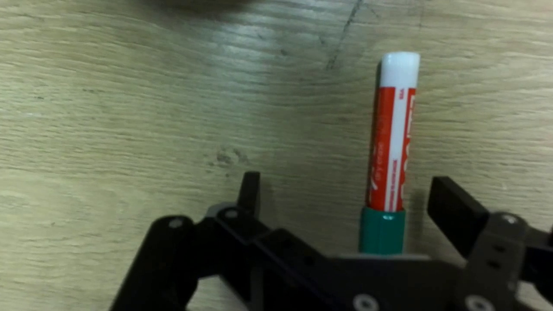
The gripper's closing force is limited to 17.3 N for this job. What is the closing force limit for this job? The closing force is limited to 17.3 N.
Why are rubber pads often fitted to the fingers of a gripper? Rubber pads add friction and a little give, so the gripper can hold things firmly without slipping or damaging them.
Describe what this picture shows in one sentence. A red and white marker with a green cap lies on a light wood-grain surface, with the black fingers of a gripper on either side of its lower end.
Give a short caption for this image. Gripper reaching for a dry-erase marker
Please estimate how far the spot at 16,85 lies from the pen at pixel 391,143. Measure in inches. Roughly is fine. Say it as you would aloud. eight inches
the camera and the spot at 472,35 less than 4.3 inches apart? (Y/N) N
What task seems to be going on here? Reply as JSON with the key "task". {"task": "positioning the gripper around a marker, apparently to pick it up"}
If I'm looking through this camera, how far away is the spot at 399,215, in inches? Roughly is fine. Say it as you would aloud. six inches
